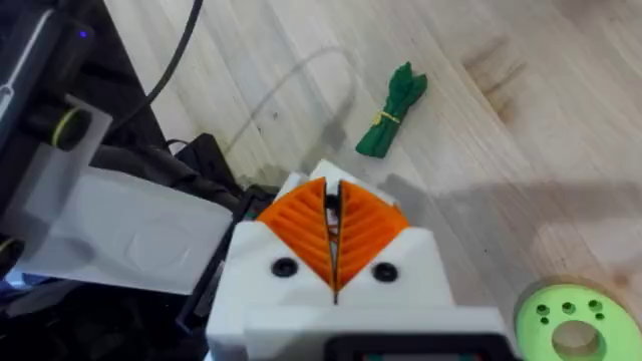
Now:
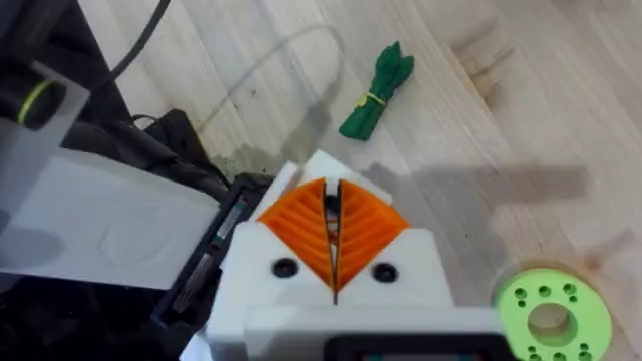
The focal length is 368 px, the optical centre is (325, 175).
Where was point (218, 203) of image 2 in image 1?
[231, 213]
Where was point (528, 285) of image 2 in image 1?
[550, 301]
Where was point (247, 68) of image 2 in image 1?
[269, 92]
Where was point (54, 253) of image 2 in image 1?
[85, 261]
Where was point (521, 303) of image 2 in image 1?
[544, 320]
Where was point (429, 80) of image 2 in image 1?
[442, 97]
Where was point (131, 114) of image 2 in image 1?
[166, 139]
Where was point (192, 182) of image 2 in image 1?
[210, 195]
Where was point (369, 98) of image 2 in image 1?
[383, 117]
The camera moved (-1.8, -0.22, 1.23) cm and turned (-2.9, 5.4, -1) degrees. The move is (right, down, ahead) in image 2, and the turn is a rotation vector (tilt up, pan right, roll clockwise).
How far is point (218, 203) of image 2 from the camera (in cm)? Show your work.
In image 1: (231, 213)
Lens distortion: small
Without the rotation = (231, 213) rotated by (2.9, -5.4, 1) degrees = (193, 193)
Parallax in x = 193 − 218 = -25 px
Pixels from centre = 193 − 325 = -132 px
Depth = (focal length × move right − pixels from centre × move ahead) / parallax = (368 × (-1.8) − (-132) × 1.23) / (-25) = (-662.4 − (-162.36)) / (-25) = -500.04 / (-25) = 20.0 cm
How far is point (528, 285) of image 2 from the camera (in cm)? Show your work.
In image 1: (550, 301)
Lens distortion: small
Without the rotation = (550, 301) rotated by (2.9, -5.4, 1) degrees = (500, 278)
Parallax in x = 500 − 528 = -28 px
Pixels from centre = 500 − 325 = 175 px
Depth = (focal length × move right − pixels from centre × move ahead) / parallax = (368 × (-1.8) − 175 × 1.23) / (-28) = (-662.4 − 215.25) / (-28) = -877.65 / (-28) = 31.3 cm
